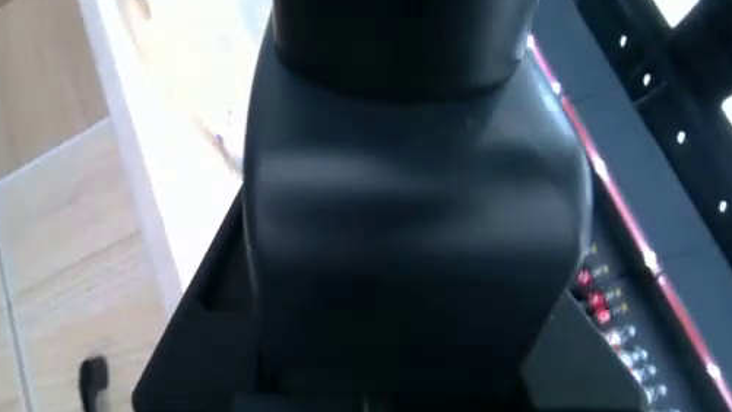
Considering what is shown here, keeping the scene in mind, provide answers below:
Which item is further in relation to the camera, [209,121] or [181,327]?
[209,121]

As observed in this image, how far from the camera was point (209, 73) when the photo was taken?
44.3 cm

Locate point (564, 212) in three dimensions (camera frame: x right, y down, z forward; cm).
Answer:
(2.1, 0.1, 5.4)

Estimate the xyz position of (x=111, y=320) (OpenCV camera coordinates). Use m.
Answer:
(-0.174, 0.079, 0.317)

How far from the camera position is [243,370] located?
72 mm

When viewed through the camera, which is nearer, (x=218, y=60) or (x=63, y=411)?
(x=63, y=411)

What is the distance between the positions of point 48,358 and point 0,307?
0.065 metres

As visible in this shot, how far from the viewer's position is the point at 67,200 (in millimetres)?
341

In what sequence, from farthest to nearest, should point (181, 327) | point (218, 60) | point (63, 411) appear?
point (218, 60)
point (63, 411)
point (181, 327)

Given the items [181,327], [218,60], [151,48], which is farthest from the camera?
[218,60]

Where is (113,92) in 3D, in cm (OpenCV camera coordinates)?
(-18.8, -8.4, 33.8)

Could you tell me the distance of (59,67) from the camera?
103.0 cm

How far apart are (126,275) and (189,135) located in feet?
0.466

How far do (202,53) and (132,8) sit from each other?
7.2cm

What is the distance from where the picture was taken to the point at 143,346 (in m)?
0.308

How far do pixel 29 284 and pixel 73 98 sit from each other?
826mm

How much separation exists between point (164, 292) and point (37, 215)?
13.7 cm

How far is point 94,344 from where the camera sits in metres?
0.319

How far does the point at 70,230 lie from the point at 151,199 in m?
0.070

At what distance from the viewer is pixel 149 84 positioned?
382 mm

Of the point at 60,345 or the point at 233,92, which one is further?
the point at 233,92

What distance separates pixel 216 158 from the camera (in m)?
0.438

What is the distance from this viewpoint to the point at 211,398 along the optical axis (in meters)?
0.068
